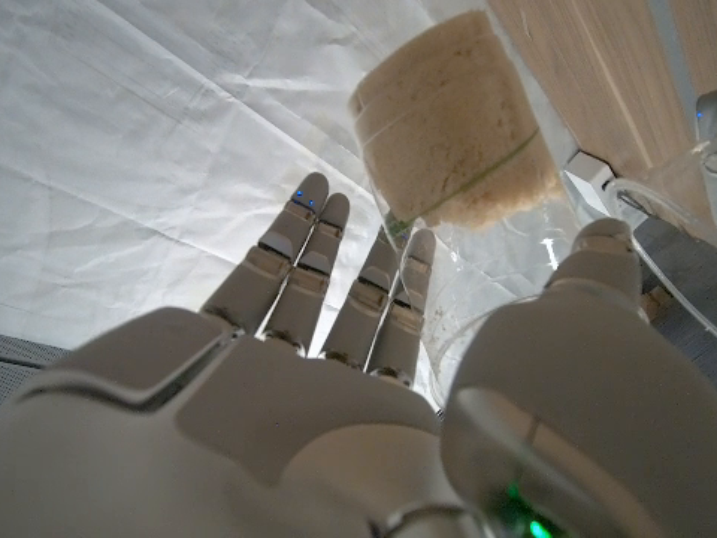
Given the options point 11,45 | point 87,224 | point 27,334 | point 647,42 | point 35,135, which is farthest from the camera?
point 27,334

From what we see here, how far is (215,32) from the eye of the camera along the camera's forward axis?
438mm

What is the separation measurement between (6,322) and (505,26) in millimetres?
927

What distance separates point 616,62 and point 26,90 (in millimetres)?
721

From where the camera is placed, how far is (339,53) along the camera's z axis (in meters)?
0.487

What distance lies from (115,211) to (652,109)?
0.759 m

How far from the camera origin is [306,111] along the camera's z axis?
0.515 m

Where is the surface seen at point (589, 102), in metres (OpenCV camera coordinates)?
(0.357, -0.237, 0.524)

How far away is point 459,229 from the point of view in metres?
0.108

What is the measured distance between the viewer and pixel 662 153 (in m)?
0.486

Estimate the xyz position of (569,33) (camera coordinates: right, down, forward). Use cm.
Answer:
(26.4, -27.1, 42.6)

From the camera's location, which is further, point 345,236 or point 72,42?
point 345,236

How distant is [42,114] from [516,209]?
1.932ft

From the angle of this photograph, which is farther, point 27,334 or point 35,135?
point 27,334

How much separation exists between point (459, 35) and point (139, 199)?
1.821 ft

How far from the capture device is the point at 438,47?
0.103 meters

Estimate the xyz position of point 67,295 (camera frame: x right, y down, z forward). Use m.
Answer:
(-0.495, 0.042, 0.562)

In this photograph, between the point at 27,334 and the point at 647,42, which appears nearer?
the point at 647,42

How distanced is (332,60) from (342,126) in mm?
85

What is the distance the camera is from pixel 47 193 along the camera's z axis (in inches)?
18.86

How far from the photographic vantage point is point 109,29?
41.0cm

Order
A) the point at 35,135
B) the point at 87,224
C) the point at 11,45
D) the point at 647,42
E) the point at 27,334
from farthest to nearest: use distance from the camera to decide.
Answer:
1. the point at 27,334
2. the point at 87,224
3. the point at 35,135
4. the point at 11,45
5. the point at 647,42

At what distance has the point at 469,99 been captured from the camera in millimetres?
101
